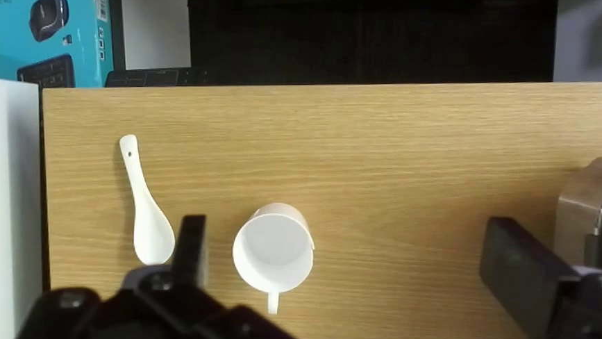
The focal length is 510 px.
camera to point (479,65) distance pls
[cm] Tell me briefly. Seen from the camera, point (479,65) lies at a depth of 131.2 cm.
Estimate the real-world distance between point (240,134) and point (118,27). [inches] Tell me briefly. Point (118,27) lies at a distance from point (240,134) of about 13.6 in.
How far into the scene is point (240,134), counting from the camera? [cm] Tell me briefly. From the lens, point (240,134) is about 51.9 cm away.
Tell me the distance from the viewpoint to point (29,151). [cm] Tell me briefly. From where the picture was taken, point (29,151) is about 61.0 cm away.
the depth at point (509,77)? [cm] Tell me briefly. The range from the camera to point (509,77) is 131.3 cm.
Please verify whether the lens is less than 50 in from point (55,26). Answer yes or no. Yes
